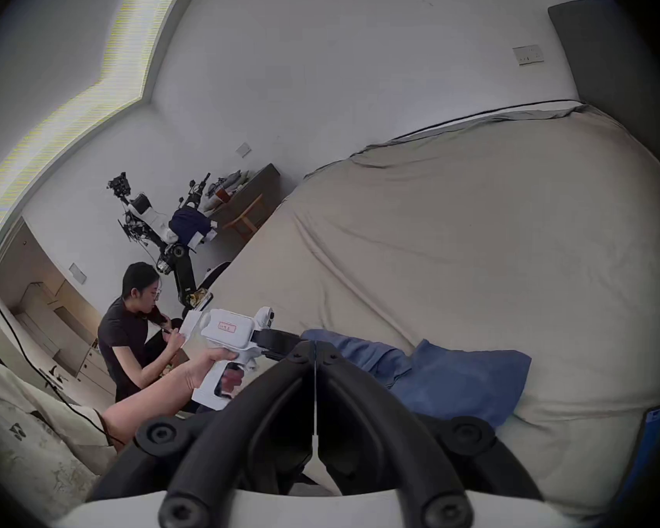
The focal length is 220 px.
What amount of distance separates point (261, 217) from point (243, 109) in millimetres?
905

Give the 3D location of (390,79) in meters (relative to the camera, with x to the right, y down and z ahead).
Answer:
(0.342, -0.962, 0.870)

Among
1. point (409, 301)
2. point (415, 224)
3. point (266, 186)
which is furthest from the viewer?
point (266, 186)

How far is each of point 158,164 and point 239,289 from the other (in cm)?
196.2

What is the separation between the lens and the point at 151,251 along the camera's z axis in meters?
1.50

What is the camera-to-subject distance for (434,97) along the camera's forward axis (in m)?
0.85

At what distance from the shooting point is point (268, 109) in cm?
129.2

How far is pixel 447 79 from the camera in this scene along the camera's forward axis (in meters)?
0.74

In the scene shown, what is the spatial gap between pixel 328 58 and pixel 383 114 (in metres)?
0.46

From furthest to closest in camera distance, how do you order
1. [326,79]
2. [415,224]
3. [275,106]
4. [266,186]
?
[266,186] > [275,106] > [326,79] > [415,224]

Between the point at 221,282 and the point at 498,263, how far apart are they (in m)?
1.12

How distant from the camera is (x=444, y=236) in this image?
0.47 meters

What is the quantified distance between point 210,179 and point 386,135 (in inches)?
75.73

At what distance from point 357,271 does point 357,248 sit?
0.09 metres

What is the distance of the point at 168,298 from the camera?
1.76 m

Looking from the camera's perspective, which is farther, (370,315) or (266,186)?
(266,186)

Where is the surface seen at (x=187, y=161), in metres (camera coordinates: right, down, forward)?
(-1.601, -1.151, 1.967)

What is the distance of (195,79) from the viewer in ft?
3.88

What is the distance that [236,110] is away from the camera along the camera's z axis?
4.504 feet

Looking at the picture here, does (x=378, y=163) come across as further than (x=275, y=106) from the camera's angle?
No

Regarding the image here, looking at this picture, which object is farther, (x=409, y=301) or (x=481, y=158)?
(x=481, y=158)

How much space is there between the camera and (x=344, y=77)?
95.0 cm

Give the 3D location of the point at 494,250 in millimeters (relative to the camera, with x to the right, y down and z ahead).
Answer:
(331, -23, 364)
